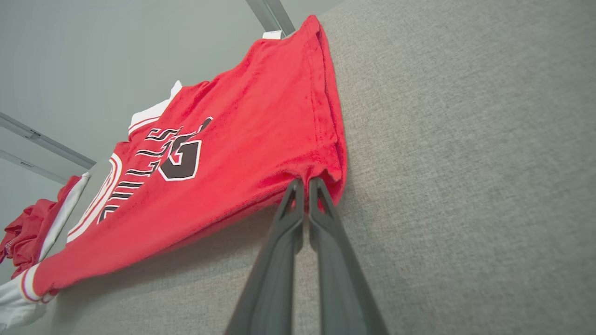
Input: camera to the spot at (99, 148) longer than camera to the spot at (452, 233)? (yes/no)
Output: yes
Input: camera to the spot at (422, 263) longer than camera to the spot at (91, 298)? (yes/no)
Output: no
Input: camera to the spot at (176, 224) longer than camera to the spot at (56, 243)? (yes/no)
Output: no
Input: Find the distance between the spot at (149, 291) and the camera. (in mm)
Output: 196 mm
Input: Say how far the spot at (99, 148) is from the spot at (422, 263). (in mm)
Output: 1239 mm
